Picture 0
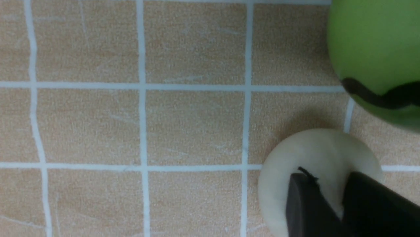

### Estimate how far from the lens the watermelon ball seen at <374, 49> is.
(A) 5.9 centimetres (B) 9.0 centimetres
(B)

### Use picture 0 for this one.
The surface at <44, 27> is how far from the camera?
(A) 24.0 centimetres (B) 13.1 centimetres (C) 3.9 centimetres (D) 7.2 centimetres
(B)

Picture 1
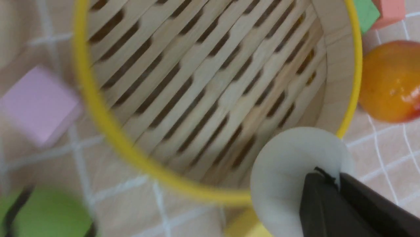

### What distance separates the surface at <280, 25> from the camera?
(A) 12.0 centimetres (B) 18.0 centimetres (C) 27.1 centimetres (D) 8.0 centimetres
(C)

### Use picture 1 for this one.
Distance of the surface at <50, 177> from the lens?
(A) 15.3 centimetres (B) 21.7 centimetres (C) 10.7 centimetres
(B)

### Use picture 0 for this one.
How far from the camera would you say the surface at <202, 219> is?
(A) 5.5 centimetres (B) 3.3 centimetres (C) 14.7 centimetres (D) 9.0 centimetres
(C)

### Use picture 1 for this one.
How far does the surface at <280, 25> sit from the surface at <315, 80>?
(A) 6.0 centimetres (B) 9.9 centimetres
(A)

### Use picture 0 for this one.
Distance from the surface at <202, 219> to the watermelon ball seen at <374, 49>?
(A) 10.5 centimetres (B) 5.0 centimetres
(A)

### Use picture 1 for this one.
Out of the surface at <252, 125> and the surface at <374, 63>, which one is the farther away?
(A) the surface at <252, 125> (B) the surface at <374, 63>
(B)

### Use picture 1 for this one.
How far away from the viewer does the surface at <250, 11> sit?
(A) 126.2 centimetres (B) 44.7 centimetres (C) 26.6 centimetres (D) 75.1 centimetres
(C)

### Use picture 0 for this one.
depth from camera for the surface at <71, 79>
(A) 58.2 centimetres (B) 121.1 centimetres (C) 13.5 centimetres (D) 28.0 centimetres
(C)

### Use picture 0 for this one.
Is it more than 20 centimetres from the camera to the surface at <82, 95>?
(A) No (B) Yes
(A)

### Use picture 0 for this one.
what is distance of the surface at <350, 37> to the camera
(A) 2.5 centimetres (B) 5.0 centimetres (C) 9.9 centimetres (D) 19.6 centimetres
(C)

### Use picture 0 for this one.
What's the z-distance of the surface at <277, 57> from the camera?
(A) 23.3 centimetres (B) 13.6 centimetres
(B)

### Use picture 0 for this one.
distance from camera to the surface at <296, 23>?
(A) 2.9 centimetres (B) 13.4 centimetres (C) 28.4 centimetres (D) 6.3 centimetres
(B)

